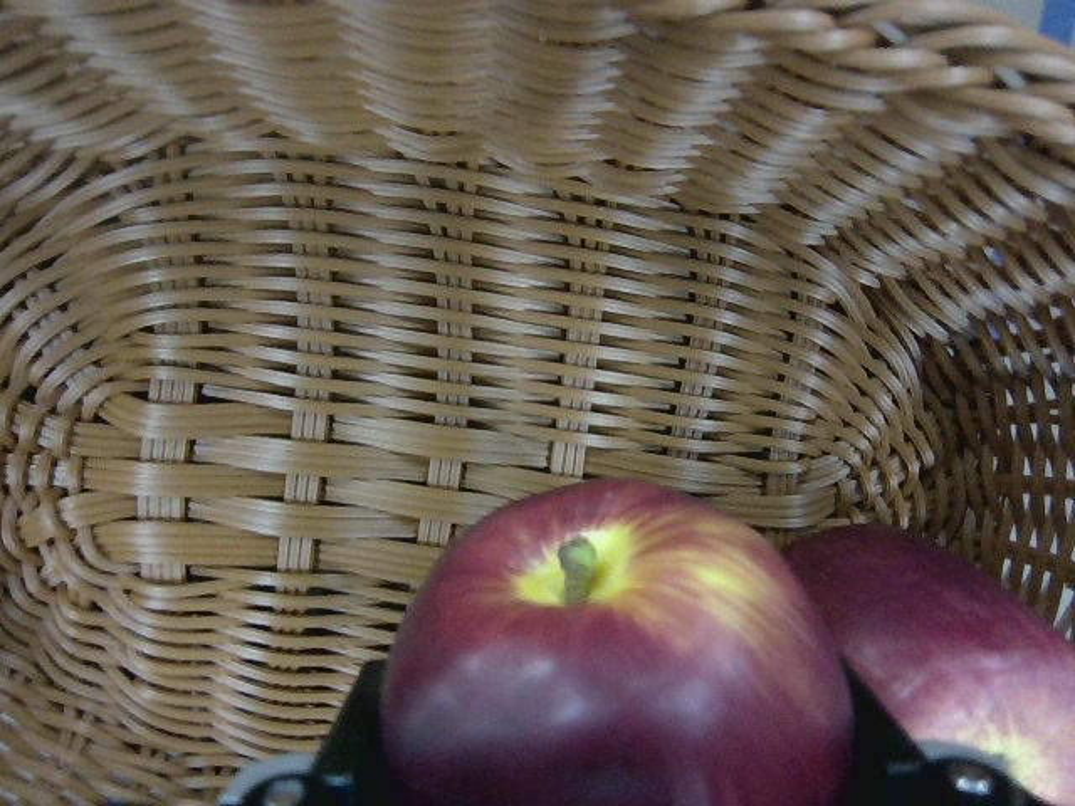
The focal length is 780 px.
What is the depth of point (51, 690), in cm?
20.1
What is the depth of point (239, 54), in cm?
15.2
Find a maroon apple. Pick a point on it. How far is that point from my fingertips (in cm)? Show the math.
Where the fingertips would meet: pixel (598, 684), depth: about 16.0 cm
Maroon apple: pixel (610, 647), depth: about 11.1 cm
Ahead = object depth - fingertip depth = 11.1 - 16.0 = -4.9 cm
Right of the fingertips: about -0.2 cm
Down from the fingertips: about -2.3 cm
Straight-line distance = sqrt(ahead^2 + right^2 + down^2) = sqrt((-4.9)^2 + (-0.2)^2 + (-2.3)^2) = 5.4 cm
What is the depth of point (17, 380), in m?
0.182
